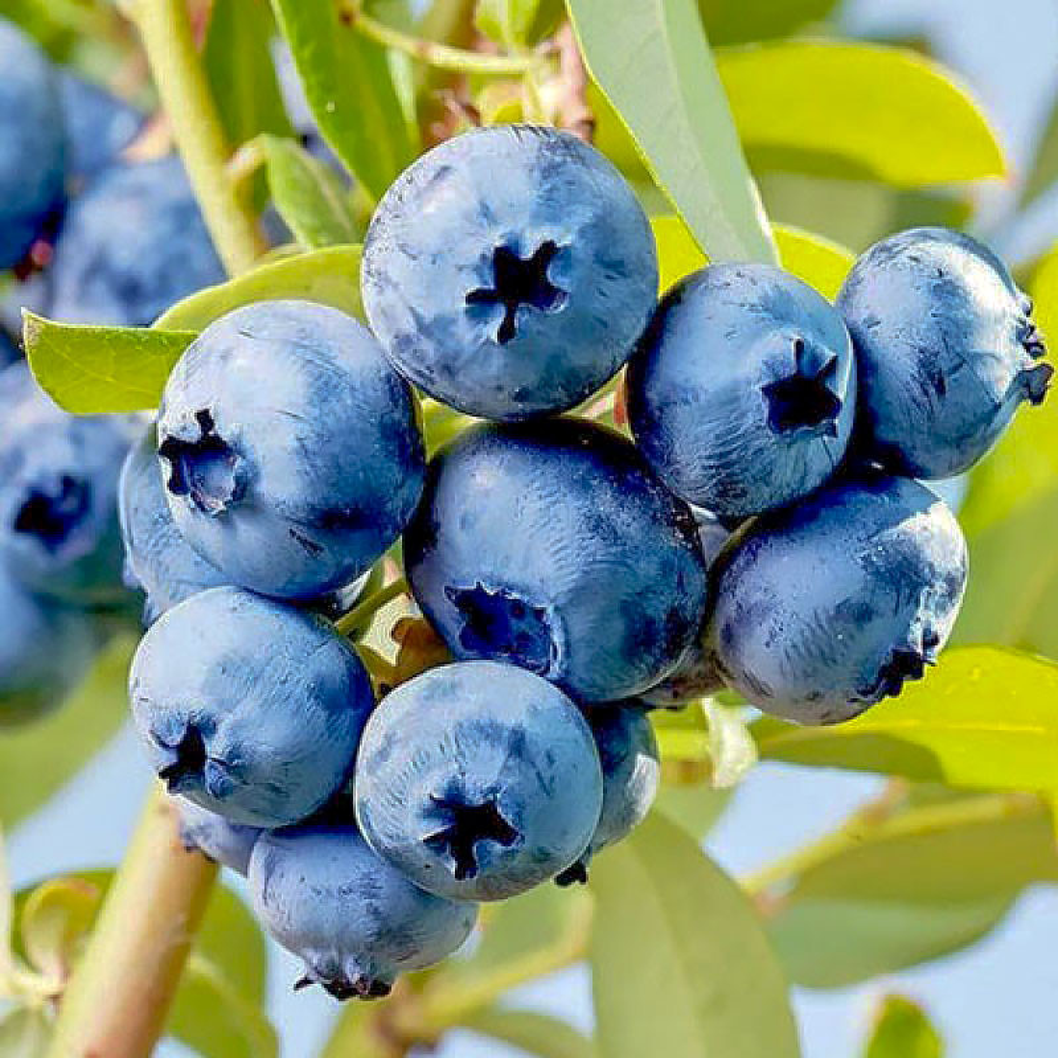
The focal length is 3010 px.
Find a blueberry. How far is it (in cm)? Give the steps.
Location: (558, 557)
Edges: (429, 475), (691, 639)
Size in pixels = sqrt((691 - 429)^2 + (639 - 475)^2) = 309 px
Physical size ≈ 1.6 cm
Depth = focal length * physical size / size in pixels = 3010 * 1.6 / 309 = 15.6 cm
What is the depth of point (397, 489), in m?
0.158
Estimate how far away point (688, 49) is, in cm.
17.7
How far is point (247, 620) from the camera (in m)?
0.159
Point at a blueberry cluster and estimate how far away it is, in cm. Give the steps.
Location: (537, 536)
Edges: (154, 761), (1000, 265)
Size in pixels = sqrt((1000 - 154)^2 + (761 - 265)^2) = 981 px
Physical size ≈ 5.2 cm
Depth = focal length * physical size / size in pixels = 3010 * 5.2 / 981 = 16.0 cm
